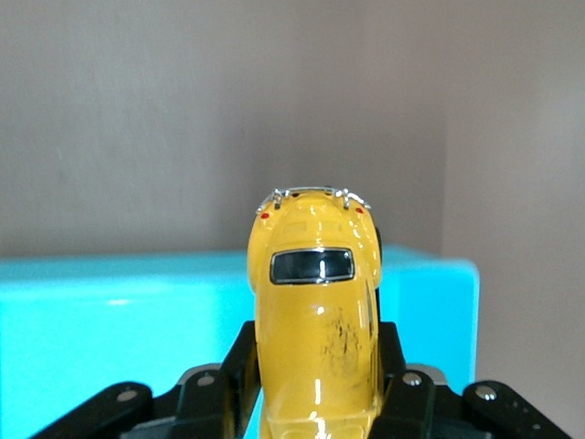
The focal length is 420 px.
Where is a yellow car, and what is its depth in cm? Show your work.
Position in the image: (314, 262)
Opposite edges: (256, 313), (377, 312)
Apparent span = √((377 − 256)² + (313 − 312)²) = 121 px
True span ≈ 3.9 cm
Depth = focal length × true span / apparent span = 420 × 3.9 / 121 = 13.5 cm
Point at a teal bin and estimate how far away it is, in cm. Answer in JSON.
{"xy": [89, 324], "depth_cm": 28.6}
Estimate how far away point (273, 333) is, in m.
0.126
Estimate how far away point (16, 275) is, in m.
0.219
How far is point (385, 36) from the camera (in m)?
0.344
